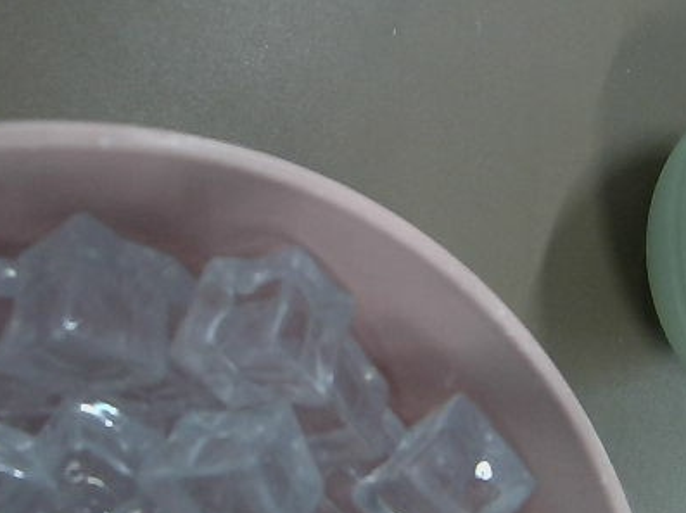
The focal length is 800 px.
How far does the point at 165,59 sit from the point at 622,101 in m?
0.174

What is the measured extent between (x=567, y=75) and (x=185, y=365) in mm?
191

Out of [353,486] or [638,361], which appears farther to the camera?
[638,361]

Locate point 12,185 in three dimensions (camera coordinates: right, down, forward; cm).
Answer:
(-5.2, -1.1, 12.3)

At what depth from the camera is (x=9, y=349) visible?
145 mm

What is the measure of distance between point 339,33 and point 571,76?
9.4cm

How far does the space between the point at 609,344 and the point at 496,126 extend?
0.278 feet

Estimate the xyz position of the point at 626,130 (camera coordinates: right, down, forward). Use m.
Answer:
(0.103, -0.046, 0.298)

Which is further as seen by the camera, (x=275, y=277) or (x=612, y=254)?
(x=612, y=254)

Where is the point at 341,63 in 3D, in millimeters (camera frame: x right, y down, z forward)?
(-1, -59, 240)

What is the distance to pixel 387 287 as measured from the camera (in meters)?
0.156

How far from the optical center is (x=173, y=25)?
214 mm

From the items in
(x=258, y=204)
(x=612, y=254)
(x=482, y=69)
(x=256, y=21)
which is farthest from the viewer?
(x=612, y=254)

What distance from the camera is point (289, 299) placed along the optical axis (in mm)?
159

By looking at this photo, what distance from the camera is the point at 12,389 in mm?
148

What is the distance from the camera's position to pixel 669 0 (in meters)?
0.317

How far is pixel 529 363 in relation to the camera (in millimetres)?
153

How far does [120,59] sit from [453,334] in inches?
4.53

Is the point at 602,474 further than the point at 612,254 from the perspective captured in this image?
No

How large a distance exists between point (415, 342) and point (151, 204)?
2.38 inches

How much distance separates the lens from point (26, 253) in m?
0.145

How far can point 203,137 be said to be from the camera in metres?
0.216

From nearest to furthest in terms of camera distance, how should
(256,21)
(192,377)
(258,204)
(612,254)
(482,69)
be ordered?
(258,204)
(192,377)
(256,21)
(482,69)
(612,254)
